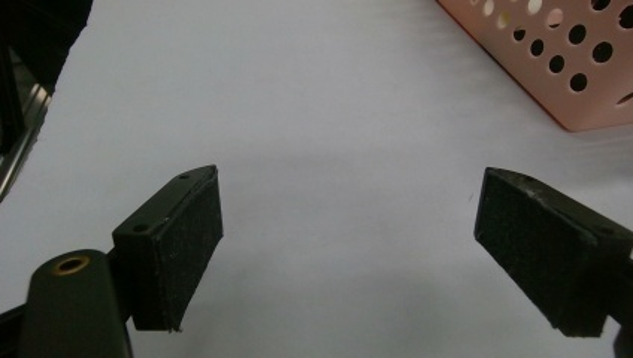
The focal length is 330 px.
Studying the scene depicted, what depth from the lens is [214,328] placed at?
0.351 ft

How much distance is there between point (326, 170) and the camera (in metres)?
0.15

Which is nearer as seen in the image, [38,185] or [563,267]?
[563,267]

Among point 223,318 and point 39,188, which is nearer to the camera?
point 223,318

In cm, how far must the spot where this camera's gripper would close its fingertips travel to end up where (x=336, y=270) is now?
2.8

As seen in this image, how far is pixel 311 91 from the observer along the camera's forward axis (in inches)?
7.11

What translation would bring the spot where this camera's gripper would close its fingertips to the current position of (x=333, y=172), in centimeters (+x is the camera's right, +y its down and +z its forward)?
(-0.2, -1.1, 3.4)

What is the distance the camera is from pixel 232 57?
0.20 m

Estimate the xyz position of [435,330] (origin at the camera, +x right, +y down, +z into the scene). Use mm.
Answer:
(40, 51, 109)

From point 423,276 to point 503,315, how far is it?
0.03m

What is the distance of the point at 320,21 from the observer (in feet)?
0.74

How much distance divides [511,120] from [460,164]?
49 mm

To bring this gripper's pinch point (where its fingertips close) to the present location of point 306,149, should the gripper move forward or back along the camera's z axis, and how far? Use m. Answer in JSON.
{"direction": "forward", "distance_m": 0.041}

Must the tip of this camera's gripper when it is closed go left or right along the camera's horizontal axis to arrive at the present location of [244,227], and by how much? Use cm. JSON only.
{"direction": "left", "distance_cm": 3.9}

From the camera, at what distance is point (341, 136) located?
16.1 centimetres

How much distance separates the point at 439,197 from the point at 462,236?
0.02 m

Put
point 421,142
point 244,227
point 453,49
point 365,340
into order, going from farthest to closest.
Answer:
point 453,49 → point 421,142 → point 244,227 → point 365,340

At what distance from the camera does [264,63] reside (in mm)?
194

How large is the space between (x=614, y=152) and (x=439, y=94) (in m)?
0.09

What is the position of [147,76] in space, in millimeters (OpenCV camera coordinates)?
(-95, -57, 180)

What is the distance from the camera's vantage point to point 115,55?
19.0cm

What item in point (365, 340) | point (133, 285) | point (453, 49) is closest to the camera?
point (133, 285)

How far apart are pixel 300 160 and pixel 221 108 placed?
0.177 ft

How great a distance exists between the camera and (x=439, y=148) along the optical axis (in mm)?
159

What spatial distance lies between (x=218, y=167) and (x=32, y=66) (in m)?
1.41

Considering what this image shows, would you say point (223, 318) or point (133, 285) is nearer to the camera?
point (133, 285)

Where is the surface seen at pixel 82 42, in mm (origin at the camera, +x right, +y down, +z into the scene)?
(-143, -83, 196)
